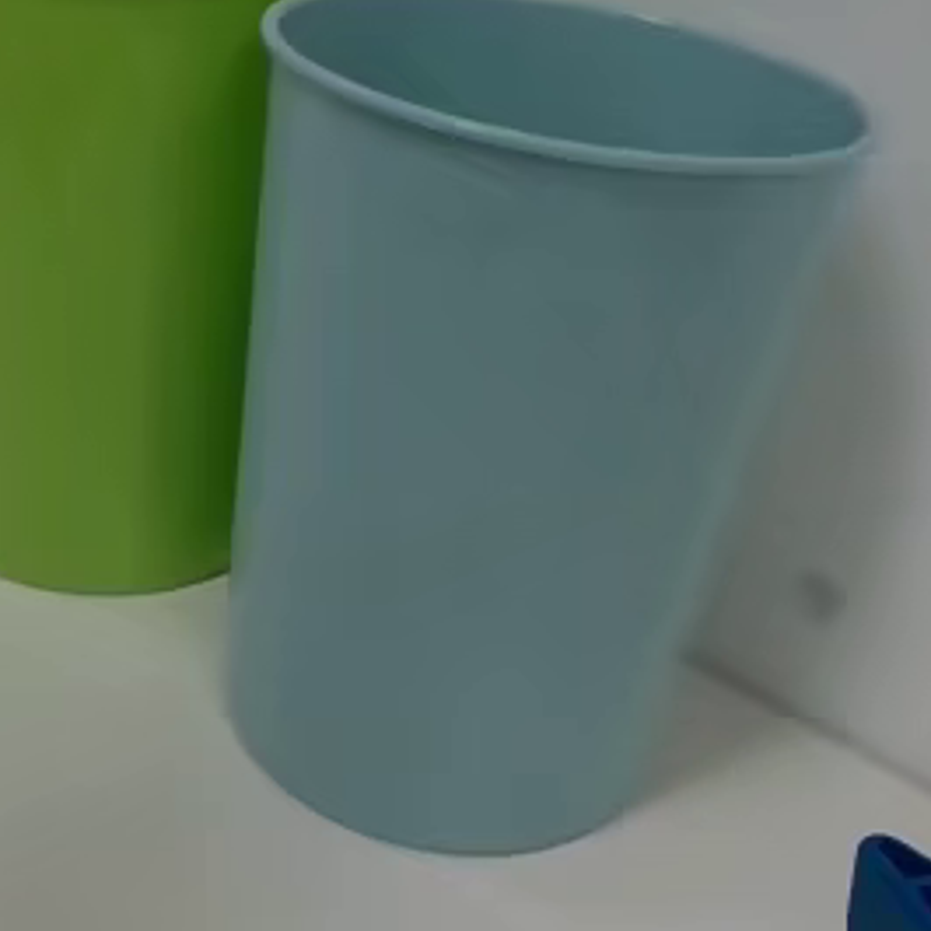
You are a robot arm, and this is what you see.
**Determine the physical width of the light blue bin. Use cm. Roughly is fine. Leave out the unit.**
14

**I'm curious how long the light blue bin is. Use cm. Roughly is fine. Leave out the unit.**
26

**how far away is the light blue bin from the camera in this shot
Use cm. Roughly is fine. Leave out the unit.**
33

